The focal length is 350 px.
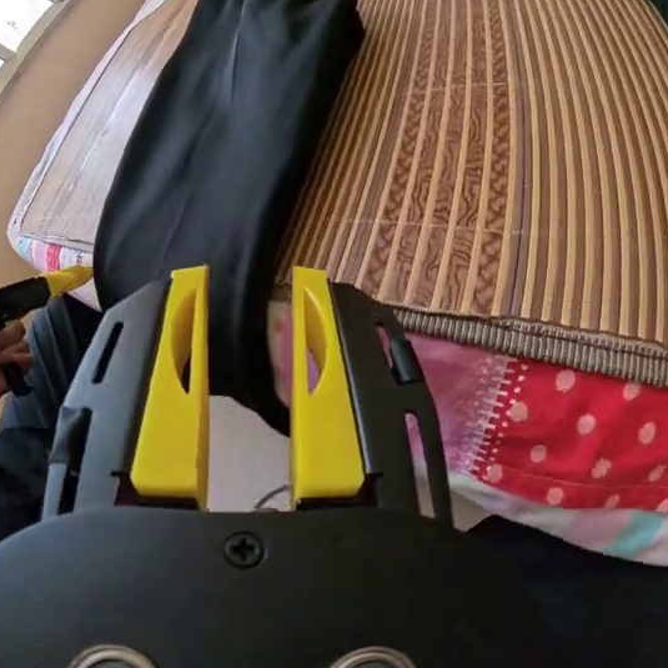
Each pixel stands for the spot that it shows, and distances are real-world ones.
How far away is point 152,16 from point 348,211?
39.17 inches

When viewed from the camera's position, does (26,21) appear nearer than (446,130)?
No

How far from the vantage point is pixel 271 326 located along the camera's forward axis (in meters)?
0.179

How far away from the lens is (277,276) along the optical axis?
0.588 feet

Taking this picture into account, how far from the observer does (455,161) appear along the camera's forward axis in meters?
0.147

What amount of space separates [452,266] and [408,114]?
0.093 m

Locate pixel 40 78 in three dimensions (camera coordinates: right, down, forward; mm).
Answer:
(-1132, -1021, 803)

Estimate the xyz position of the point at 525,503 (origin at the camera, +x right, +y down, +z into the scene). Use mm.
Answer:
(77, 67, 123)

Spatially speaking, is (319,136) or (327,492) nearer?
(327,492)

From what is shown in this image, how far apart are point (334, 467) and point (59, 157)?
96.0cm

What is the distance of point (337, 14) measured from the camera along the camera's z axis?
0.552 ft

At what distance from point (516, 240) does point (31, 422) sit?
50.6cm

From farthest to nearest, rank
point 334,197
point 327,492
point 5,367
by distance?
point 5,367, point 334,197, point 327,492

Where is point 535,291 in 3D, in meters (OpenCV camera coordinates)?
(0.075, -0.013, 0.121)

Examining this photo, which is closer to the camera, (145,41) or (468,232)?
(468,232)

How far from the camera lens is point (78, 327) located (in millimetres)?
403

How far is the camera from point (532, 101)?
13.3cm

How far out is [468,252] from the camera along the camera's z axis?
136 mm

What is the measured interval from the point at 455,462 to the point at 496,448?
19mm

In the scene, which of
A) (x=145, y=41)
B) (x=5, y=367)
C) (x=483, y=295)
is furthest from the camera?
(x=145, y=41)

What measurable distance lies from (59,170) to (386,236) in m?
0.813

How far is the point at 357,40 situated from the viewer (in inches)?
7.71

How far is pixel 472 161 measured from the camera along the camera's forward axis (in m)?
0.142
